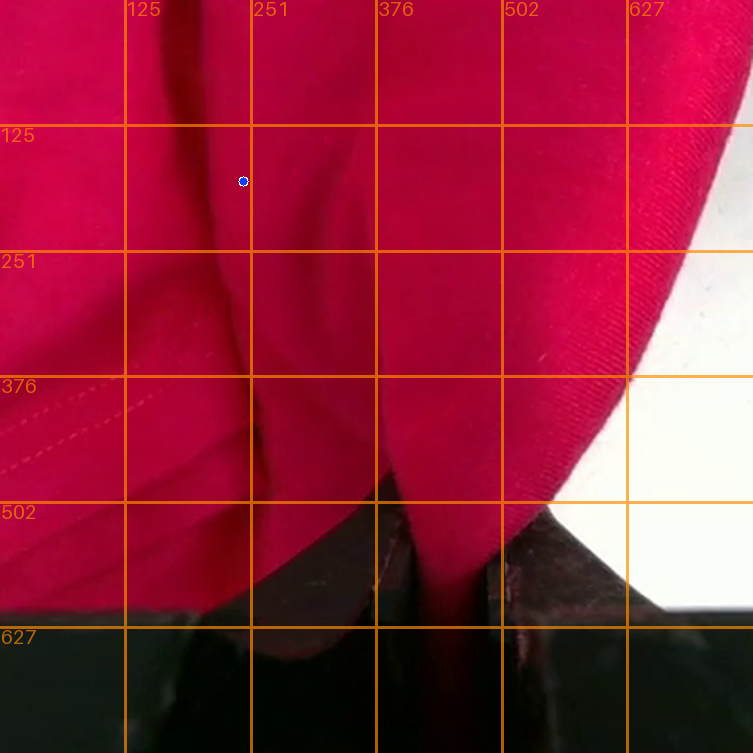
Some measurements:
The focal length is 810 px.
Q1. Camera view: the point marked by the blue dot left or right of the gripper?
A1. Left

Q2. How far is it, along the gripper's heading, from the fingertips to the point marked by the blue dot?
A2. About 1.3 inches

